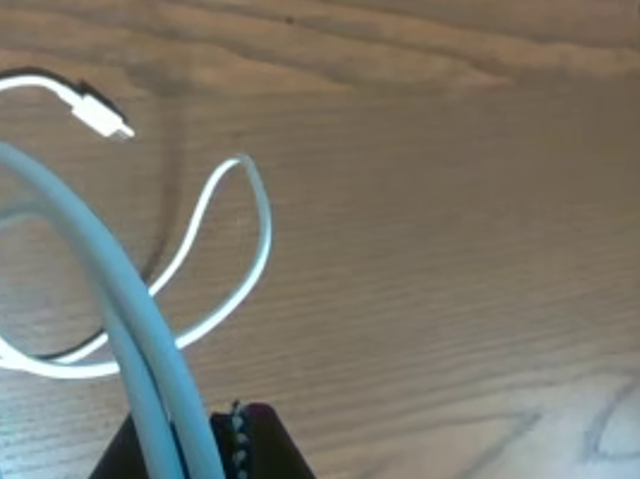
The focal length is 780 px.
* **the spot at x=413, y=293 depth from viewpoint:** 0.39m
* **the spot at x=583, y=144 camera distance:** 0.44m
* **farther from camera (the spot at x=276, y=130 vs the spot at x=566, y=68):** The spot at x=566, y=68
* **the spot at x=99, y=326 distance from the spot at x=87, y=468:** 0.06m
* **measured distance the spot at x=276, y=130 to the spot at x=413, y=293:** 0.11m
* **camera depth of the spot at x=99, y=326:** 0.29m
